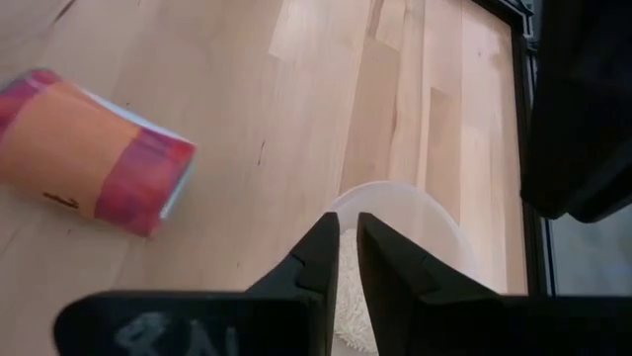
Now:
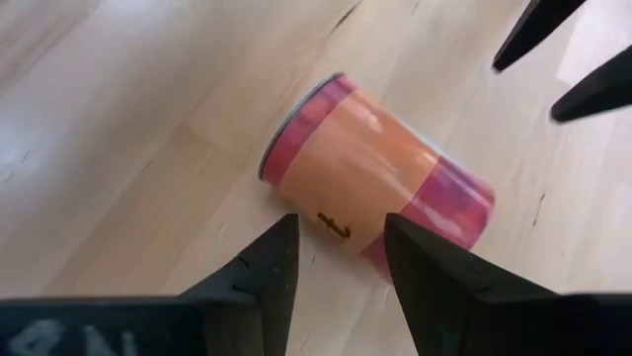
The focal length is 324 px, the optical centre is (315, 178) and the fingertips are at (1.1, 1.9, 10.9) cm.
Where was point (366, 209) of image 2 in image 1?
[80, 181]
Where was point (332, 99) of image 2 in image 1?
[27, 93]
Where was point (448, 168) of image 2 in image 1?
[151, 137]
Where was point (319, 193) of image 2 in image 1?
[33, 177]
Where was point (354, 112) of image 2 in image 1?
[55, 103]
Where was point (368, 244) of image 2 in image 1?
[94, 208]
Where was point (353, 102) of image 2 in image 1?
[54, 93]
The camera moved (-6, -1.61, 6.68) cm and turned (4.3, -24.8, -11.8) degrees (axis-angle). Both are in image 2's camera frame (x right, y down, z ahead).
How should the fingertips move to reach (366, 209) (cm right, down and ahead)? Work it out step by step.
Same point in image 1: (80, 181)
Lens distortion: small
Corrected for the turn = (80, 181) rotated by (-4.3, 24.8, 11.8) degrees = (252, 176)
Parallax in x = 252 - 366 = -114 px
Pixels from centre = 252 - 315 = -63 px
Depth = (focal length · move right - pixels from centre · move ahead) / parallax = (324 · (-6) - (-63) · 6.68) / (-114) = (-1944 - (-420.84)) / (-114) = -1523.16 / (-114) = 13.4 cm
Right of the camera = (x - centre x) · depth / focal length = (366 - 315) · 13.4 / 324 = 2.1 cm
Down from the camera = (y - centre y) · depth / focal length = (209 - 178) · 13.4 / 324 = 1.3 cm
From the fingertips = (right, down, depth) - fingertips = (2.1, 1.3, 13.4) - (1.1, 1.9, 10.9) = (1.0, -0.6, 2.5) cm
Is that point where the fingertips would close? no
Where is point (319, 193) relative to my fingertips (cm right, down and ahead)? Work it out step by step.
Same point in image 1: (33, 177)
Lens distortion: small
Corrected for the turn = (33, 177) rotated by (-4.3, 24.8, 11.8) degrees = (223, 166)
Parallax in x = 223 - 319 = -96 px
Pixels from centre = 223 - 315 = -92 px
Depth = (focal length · move right - pixels from centre · move ahead) / parallax = (324 · (-6) - (-92) · 6.68) / (-96) = (-1944 - (-614.56)) / (-96) = -1329.44 / (-96) = 13.8 cm
Right of the camera = (x - centre x) · depth / focal length = (319 - 315) · 13.8 / 324 = 0.2 cm
Down from the camera = (y - centre y) · depth / focal length = (193 - 178) · 13.8 / 324 = 0.6 cm
From the fingertips = (right, down, depth) - fingertips = (0.2, 0.6, 13.8) - (1.1, 1.9, 10.9) = (-0.9, -1.3, 2.9) cm
Is that point where the fingertips would close? no
